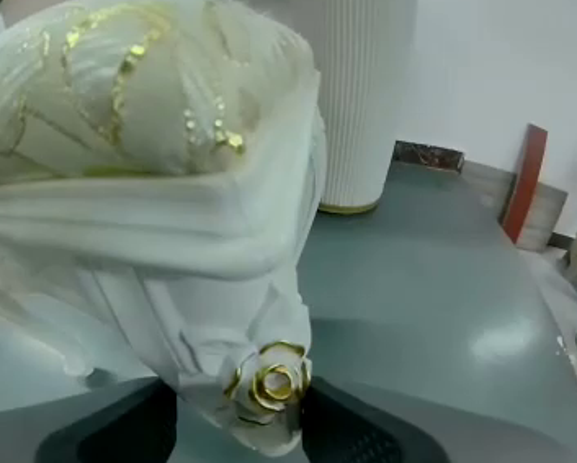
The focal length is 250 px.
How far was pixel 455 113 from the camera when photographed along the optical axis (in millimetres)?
899

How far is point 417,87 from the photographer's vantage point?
2.864 feet

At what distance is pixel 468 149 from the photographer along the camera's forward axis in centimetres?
97.5

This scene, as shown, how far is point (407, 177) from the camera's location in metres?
0.935

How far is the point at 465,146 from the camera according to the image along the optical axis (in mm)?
970

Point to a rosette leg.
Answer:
[214,324]

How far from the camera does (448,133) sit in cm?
95.3
